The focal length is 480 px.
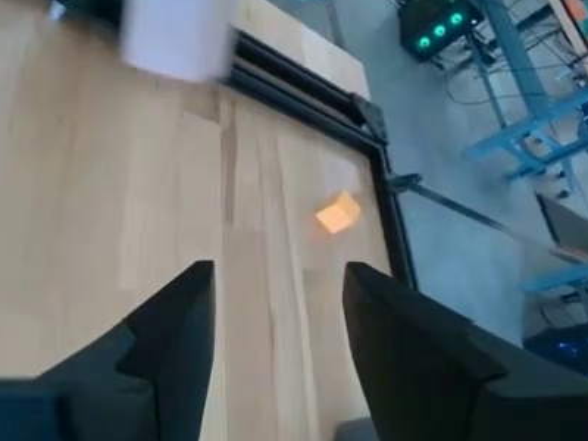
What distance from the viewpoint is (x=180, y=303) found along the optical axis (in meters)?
0.083

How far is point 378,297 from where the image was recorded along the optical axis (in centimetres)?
9.2

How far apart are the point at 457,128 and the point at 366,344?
10.752ft

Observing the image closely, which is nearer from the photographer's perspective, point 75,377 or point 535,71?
point 75,377

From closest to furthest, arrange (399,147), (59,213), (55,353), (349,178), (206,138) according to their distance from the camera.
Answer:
(55,353)
(59,213)
(206,138)
(349,178)
(399,147)

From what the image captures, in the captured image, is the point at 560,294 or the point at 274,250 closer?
the point at 274,250

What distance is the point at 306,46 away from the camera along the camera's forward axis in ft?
2.143

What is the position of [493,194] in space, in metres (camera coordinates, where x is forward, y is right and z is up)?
(3.059, 1.181, 0.158)

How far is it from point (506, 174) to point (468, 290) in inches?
52.44

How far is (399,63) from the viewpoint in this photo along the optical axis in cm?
296.7

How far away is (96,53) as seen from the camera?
0.393m

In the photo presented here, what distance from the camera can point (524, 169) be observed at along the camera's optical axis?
11.417 ft

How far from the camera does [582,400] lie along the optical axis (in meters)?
0.049

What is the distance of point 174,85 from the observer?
0.446 metres

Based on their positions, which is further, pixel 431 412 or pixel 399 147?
pixel 399 147

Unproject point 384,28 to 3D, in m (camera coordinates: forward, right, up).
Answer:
(3.051, 0.551, 1.202)

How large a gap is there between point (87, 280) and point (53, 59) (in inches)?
7.41

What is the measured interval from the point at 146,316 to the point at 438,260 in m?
2.322

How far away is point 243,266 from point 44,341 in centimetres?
18.1

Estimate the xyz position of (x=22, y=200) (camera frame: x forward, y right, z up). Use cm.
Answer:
(29.5, -18.2, 1.3)

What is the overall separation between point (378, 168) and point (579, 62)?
2458mm

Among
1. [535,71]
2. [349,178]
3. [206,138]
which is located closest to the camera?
[206,138]

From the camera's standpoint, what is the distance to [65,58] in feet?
1.208
